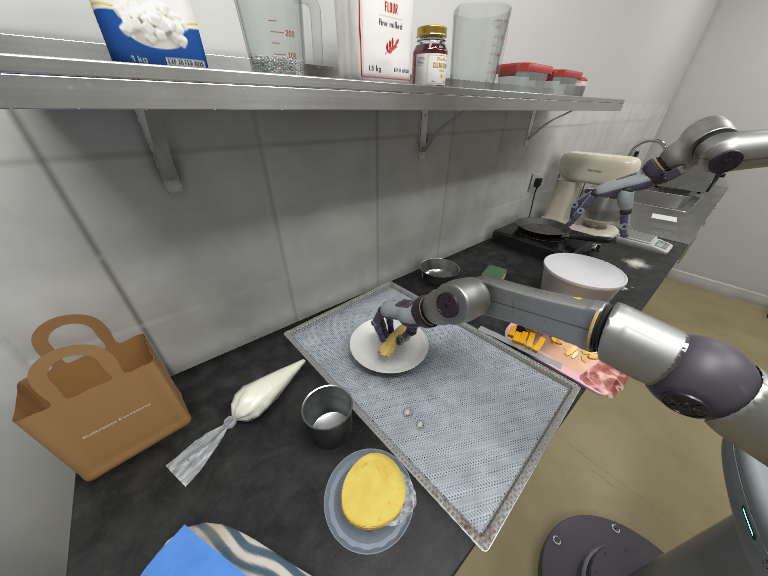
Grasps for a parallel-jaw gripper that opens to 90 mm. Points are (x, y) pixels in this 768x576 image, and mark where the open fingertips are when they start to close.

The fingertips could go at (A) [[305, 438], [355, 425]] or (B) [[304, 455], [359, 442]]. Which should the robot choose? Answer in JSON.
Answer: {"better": "A", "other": "slips"}

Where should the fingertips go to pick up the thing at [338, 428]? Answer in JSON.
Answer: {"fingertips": [[304, 439], [356, 426]]}

